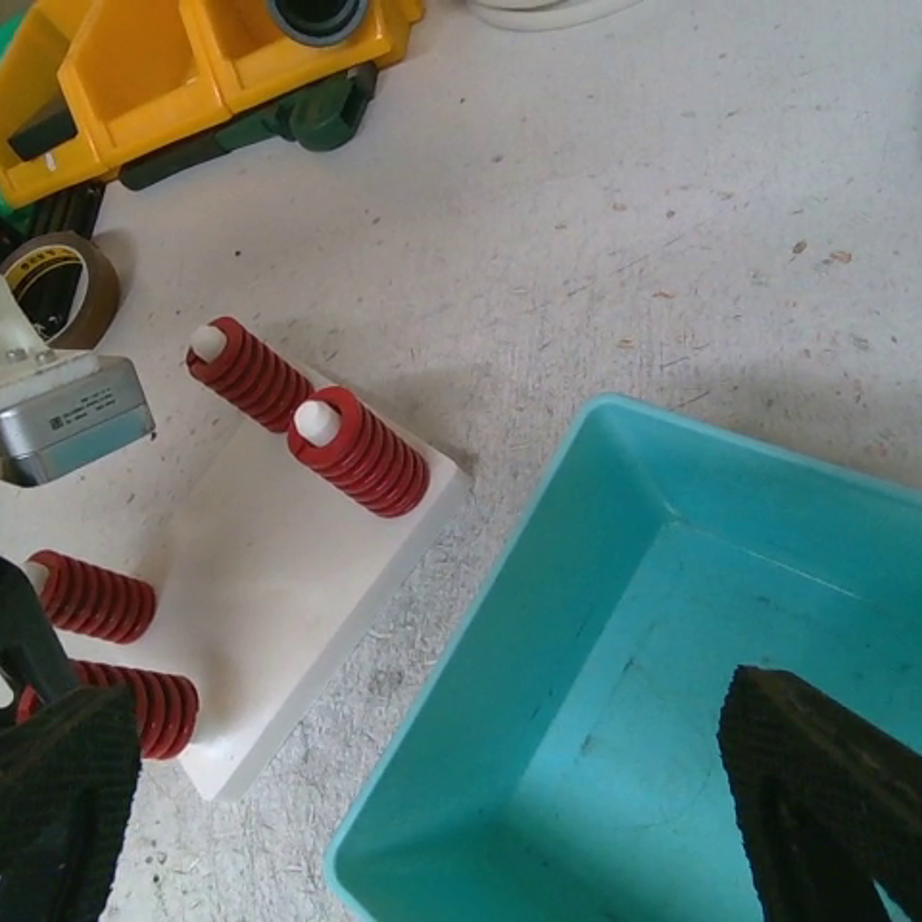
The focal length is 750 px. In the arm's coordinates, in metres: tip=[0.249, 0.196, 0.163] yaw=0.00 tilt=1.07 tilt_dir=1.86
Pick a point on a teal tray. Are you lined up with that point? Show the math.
Teal tray: at (552, 786)
Spot straight below the gripper: (674, 811)
Gap right in the image ≈ -0.036 m
Gap up in the image ≈ 0.009 m
Image right, in the arm's axes = (cos(yaw), sin(yaw)) = (cos(0.00), sin(0.00)) = (1.000, 0.000)
Image up, in the arm's axes = (-sin(yaw), cos(yaw)) = (0.000, 1.000)
Move = gap right × image right + gap up × image up = -0.036 × (1.000, 0.000) + 0.009 × (0.000, 1.000) = (-0.036, 0.009) m
Goal = tip + move = (0.249, 0.196) + (-0.036, 0.009) = (0.213, 0.205) m
Distance to move = √((-0.036)² + 0.009²) = 0.037 m
Lined up (within 0.02 m)? 0.037 ≥ 0.02, so no
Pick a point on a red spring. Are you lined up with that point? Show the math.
Red spring: at (248, 373)
Spot straight below the gripper: (674, 811)
Gap right in the image ≈ -0.117 m
Gap up in the image ≈ 0.150 m
Image right, in the arm's axes = (cos(yaw), sin(yaw)) = (cos(0.00), sin(0.00)) = (1.000, 0.000)
Image up, in the arm's axes = (-sin(yaw), cos(yaw)) = (0.000, 1.000)
Move = gap right × image right + gap up × image up = -0.117 × (1.000, 0.000) + 0.150 × (0.000, 1.000) = (-0.117, 0.150) m
Goal = tip + move = (0.249, 0.196) + (-0.117, 0.150) = (0.132, 0.346) m
Distance to move = √((-0.117)² + 0.150²) = 0.190 m
Lined up (within 0.02 m)? 0.190 ≥ 0.02, so no
